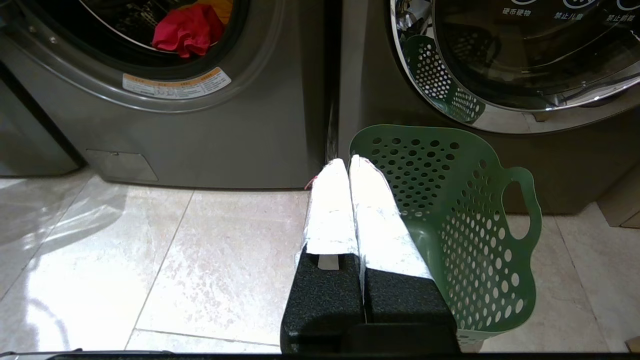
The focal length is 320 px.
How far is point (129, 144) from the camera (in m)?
0.797
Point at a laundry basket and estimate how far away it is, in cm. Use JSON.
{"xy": [450, 179], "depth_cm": 70.1}
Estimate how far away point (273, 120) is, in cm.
72.1
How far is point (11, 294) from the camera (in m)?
0.740
